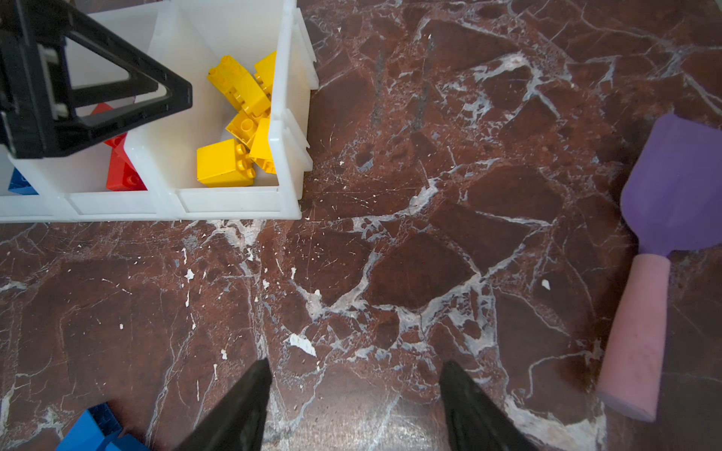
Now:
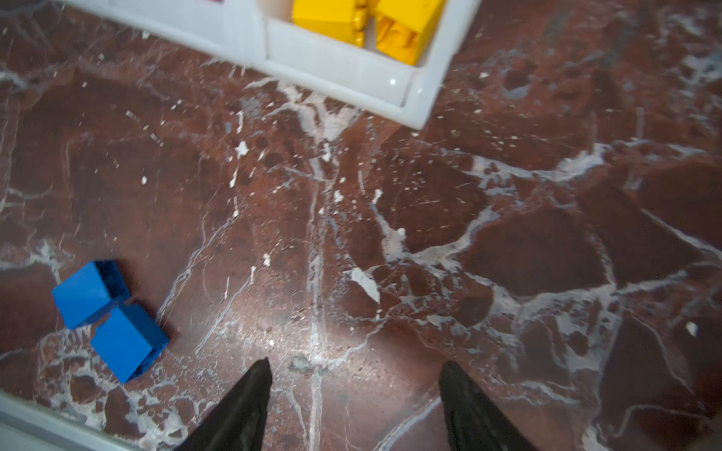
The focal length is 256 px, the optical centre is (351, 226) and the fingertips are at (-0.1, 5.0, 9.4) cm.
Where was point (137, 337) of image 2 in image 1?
out of view
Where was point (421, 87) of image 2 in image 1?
[283, 196]
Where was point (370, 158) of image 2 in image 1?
[281, 246]
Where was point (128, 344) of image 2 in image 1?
out of view
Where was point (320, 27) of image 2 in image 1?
[218, 178]
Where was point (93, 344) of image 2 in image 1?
out of view
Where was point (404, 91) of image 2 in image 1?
[277, 202]
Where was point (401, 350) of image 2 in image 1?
[343, 390]
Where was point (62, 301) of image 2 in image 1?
out of view
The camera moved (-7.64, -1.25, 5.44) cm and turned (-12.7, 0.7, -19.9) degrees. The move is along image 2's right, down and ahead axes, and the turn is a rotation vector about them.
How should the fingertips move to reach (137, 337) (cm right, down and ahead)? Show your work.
Same point in image 1: out of view, so can't triangulate
Depth ≈ 17.7 cm
Right of the camera ≈ -14.9 cm
Down from the camera ≈ 7.2 cm
Offset = (right, down, depth) - fingertips = (-14.9, 7.2, 17.7) - (-0.1, 5.0, 9.4) = (-14.8, 2.2, 8.3) cm
Would the fingertips close on that exact spot? no
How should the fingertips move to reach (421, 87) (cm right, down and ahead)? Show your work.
Same point in image 1: (283, 196)
Lens distortion: small
Without the rotation = (283, 196) rotated by (12.7, -0.7, 19.9) degrees = (301, 113)
Disparity in x = 301 - 421 = -120 px
Pixels from centre = 301 - 351 = -50 px
Depth = (focal length × move right - pixels from centre × move ahead) / disparity = (256 × (-7.64) - (-50) × 5.44) / (-120) = (-1955.84 - (-272)) / (-120) = -1683.84 / (-120) = 14.0 cm
Right of the camera ≈ 3.9 cm
Down from the camera ≈ -7.1 cm
Offset = (right, down, depth) - fingertips = (3.9, -7.1, 14.0) - (-0.1, 5.0, 9.4) = (4.0, -12.1, 4.6) cm
Would the fingertips close on that exact spot? no
